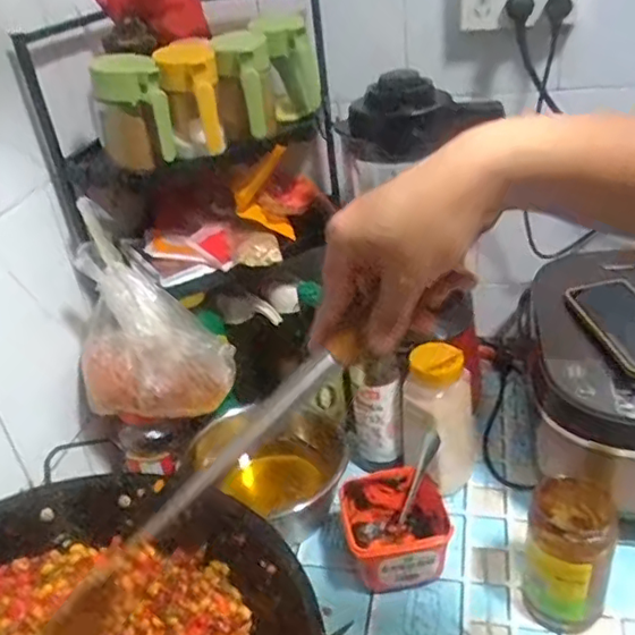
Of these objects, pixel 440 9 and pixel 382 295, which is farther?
pixel 440 9

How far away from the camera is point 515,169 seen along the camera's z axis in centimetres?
29.8

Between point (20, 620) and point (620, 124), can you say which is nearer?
point (620, 124)

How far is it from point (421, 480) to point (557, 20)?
0.56 meters

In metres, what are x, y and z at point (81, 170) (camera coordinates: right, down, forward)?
(-0.273, -0.170, 0.767)

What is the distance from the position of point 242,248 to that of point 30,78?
1.000ft

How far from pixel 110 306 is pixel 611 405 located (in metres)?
0.56

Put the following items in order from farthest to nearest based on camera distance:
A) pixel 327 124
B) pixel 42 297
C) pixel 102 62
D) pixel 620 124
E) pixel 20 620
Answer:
pixel 327 124, pixel 42 297, pixel 102 62, pixel 20 620, pixel 620 124

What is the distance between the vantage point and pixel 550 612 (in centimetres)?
67.6

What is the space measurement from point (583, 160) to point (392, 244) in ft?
0.31

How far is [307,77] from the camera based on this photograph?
816 mm

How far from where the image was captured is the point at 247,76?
750mm

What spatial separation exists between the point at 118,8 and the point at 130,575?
628 mm

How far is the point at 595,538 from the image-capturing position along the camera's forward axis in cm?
62.0

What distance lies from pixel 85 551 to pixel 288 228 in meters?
0.48

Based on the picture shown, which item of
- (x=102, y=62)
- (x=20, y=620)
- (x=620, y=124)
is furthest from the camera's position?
(x=102, y=62)

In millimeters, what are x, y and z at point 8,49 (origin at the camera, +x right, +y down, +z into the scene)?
(-320, -278, 687)

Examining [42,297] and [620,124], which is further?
[42,297]

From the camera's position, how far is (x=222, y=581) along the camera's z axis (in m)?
0.56

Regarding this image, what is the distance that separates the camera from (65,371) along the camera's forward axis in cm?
81.1

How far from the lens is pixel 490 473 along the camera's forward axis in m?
0.88

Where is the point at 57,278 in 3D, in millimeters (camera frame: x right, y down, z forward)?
(-311, -47, 794)

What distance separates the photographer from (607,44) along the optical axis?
888mm
